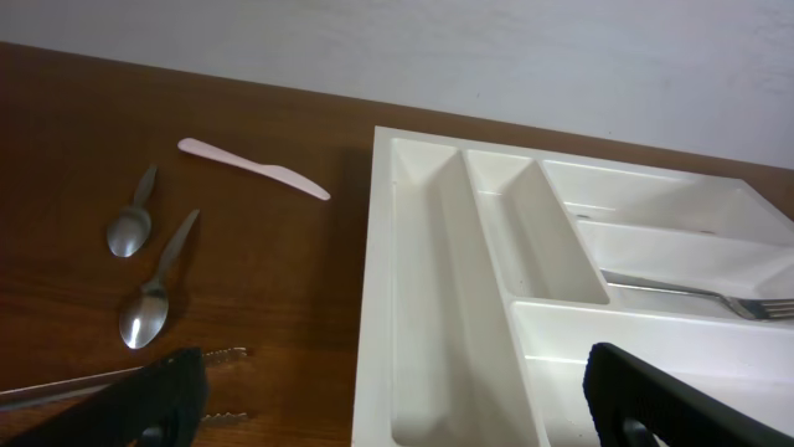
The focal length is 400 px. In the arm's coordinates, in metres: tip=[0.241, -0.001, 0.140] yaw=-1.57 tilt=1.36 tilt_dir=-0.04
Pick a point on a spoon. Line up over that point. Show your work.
Spoon: pixel (144, 312)
Spot straight below the gripper: below the picture
Gap right in the picture ≈ -0.140 m
Gap up in the picture ≈ 0.109 m
Picture right, in the arm's axes = (cos(yaw), sin(yaw)) = (cos(-1.57), sin(-1.57)) = (0.001, -1.000)
Picture up, in the arm's axes = (-sin(yaw), cos(yaw)) = (1.000, 0.001)
Move = gap right × picture right + gap up × picture up = -0.140 × (0.001, -1.000) + 0.109 × (1.000, 0.001) = (0.109, 0.140) m
Goal = tip + move = (0.241, -0.001) + (0.109, 0.140) = (0.350, 0.139) m
Distance to move = √(0.109² + 0.140²) = 0.177 m
Lined up before moving (within 0.02 m)? 0.177 ≥ 0.02, so no
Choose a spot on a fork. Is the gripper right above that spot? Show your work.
Fork: pixel (753, 309)
Spot straight below the gripper: below the picture
Gap right in the picture ≈ 0.360 m
Gap up in the picture ≈ 0.188 m
Picture right, in the arm's axes = (cos(yaw), sin(yaw)) = (cos(-1.57), sin(-1.57)) = (0.001, -1.000)
Picture up, in the arm's axes = (-sin(yaw), cos(yaw)) = (1.000, 0.001)
Move = gap right × picture right + gap up × picture up = 0.360 × (0.001, -1.000) + 0.188 × (1.000, 0.001) = (0.188, -0.360) m
Goal = tip + move = (0.241, -0.001) + (0.188, -0.360) = (0.429, -0.361) m
Distance to move = √(0.188² + (-0.360)²) = 0.406 m
Lined up (within 0.02 m)? 0.406 ≥ 0.02, so no
